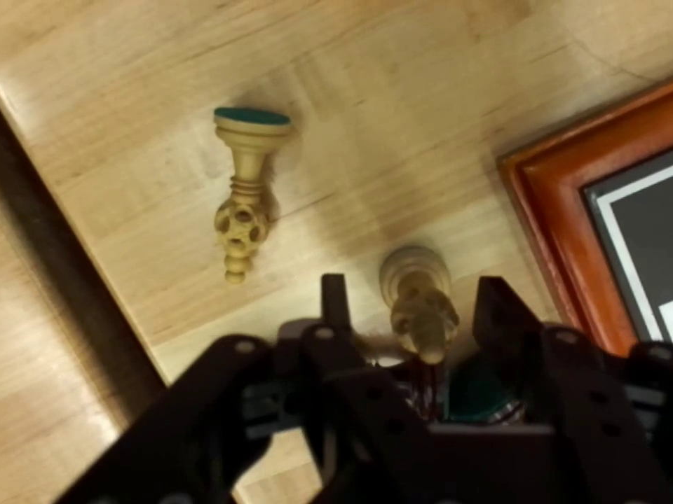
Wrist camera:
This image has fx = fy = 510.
How far apart are the spot at column 545, row 101 and the spot at column 521, row 460 in real space, point to point?
5.4 in

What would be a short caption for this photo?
Robot gripper reaching around a carved chess piece

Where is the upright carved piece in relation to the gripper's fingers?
The upright carved piece is between the gripper's two fingers.

What is the Euclidean distance between the spot at column 153, row 141 and the spot at column 563, row 202?
6.0 in

What depth does the camera see the spot at column 153, row 141 at?
7.8 in

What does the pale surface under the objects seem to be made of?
Light-coloured wood

